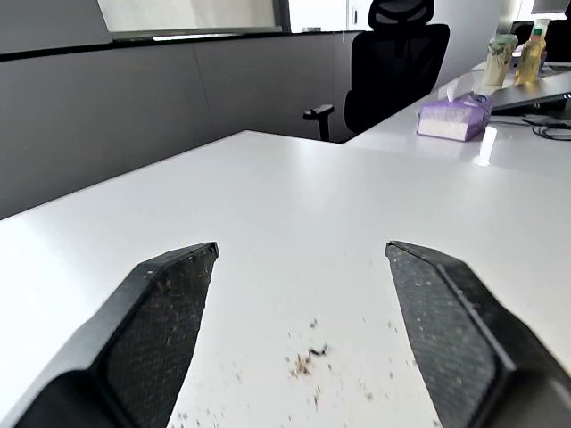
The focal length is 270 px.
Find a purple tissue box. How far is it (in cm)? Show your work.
Pixel: (460, 119)
Edges: (451, 138), (457, 98)
Apparent size = √((457 − 451)² + (138 − 98)²) = 40 px
True size ≈ 7.3 cm
Distance = focal length × true size ÷ apparent size = 270 × 7.3 ÷ 40 = 49.3 cm
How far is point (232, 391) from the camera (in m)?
0.171
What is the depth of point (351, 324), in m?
0.204
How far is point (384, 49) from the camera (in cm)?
142.1
